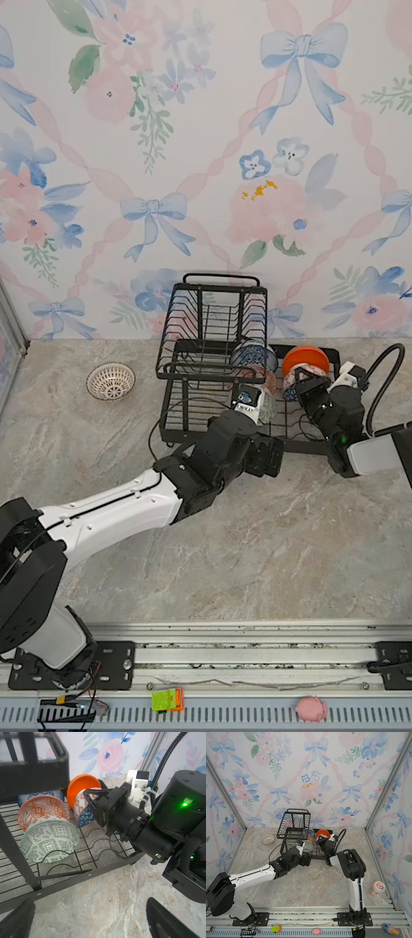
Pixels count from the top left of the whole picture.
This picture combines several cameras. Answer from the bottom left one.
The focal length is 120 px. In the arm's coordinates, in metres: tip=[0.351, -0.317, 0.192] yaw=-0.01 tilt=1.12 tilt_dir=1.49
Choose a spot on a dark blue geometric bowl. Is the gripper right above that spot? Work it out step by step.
Dark blue geometric bowl: pixel (83, 817)
Where the gripper would land: (77, 921)
Error right in the image ~ -0.001 m
Error up in the image ~ 0.200 m
Image right, in the arm's axes = (cos(yaw), sin(yaw)) = (cos(-0.01), sin(-0.01)) = (1.000, -0.010)
Image up, in the arm's axes = (-sin(yaw), cos(yaw)) = (0.010, 1.000)
Move = error right * image right + error up * image up = -0.001 * (1.000, -0.010) + 0.200 * (0.010, 1.000) = (0.001, 0.200) m
Target = tip + move = (0.351, -0.317) + (0.001, 0.200) = (0.352, -0.117) m
Distance to move = sqrt(0.001**2 + 0.200**2) = 0.200 m
Lined up (within 0.02 m)? 0.200 >= 0.02, so no
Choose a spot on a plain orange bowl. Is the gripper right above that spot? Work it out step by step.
Plain orange bowl: pixel (81, 783)
Where the gripper would land: (77, 921)
Error right in the image ~ -0.011 m, after correcting for the viewing angle (in raw pixels, the point is right of the landing spot)
Error up in the image ~ 0.311 m
Image right, in the arm's axes = (cos(yaw), sin(yaw)) = (cos(-0.01), sin(-0.01)) = (1.000, -0.010)
Image up, in the arm's axes = (-sin(yaw), cos(yaw)) = (0.010, 1.000)
Move = error right * image right + error up * image up = -0.011 * (1.000, -0.010) + 0.311 * (0.010, 1.000) = (-0.008, 0.311) m
Target = tip + move = (0.351, -0.317) + (-0.008, 0.311) = (0.343, -0.006) m
Distance to move = sqrt((-0.008)**2 + 0.311**2) = 0.311 m
Lined up (within 0.02 m)? 0.311 >= 0.02, so no
